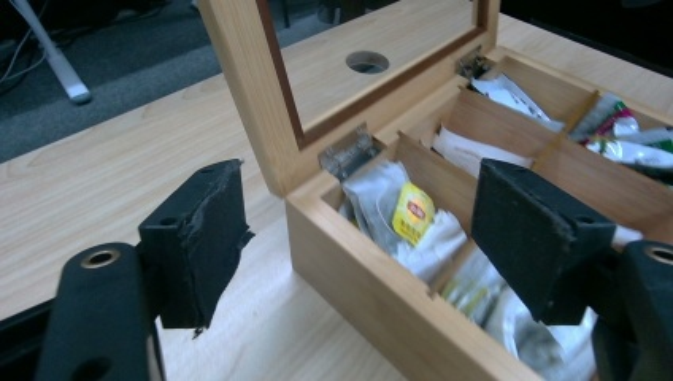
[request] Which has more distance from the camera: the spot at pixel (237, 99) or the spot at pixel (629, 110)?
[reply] the spot at pixel (629, 110)
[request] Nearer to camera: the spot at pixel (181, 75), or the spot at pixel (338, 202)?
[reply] the spot at pixel (338, 202)
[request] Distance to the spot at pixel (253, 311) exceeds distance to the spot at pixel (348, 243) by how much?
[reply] ~52 mm
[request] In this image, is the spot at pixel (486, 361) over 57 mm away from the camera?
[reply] yes
